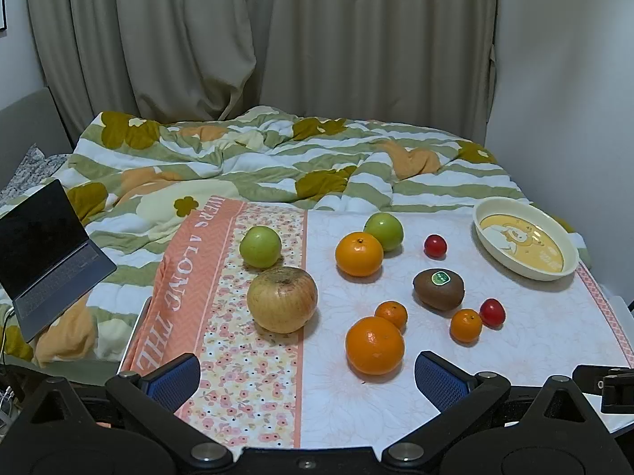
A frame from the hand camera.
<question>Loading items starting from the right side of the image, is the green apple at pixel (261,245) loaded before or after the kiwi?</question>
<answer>after</answer>
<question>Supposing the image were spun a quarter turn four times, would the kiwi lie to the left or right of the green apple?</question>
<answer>right</answer>
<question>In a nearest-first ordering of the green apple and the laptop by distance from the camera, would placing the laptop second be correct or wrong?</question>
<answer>correct</answer>
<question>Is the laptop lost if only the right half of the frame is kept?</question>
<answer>yes</answer>
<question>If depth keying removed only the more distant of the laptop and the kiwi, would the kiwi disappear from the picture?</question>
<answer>no</answer>
